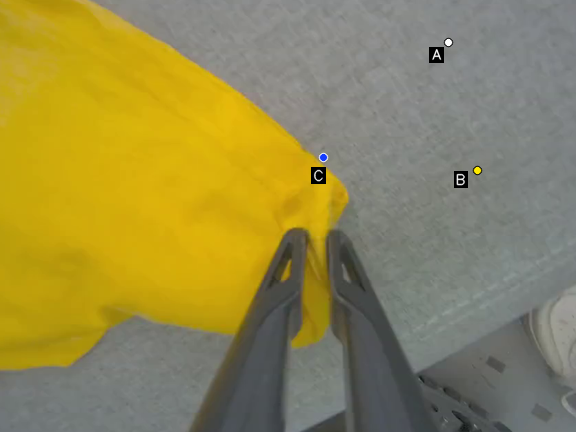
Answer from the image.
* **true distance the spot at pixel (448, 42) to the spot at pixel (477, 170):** 4.7 cm
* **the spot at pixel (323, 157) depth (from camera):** 13.0 cm
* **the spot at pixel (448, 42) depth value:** 11.8 cm
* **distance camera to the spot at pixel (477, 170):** 12.4 cm
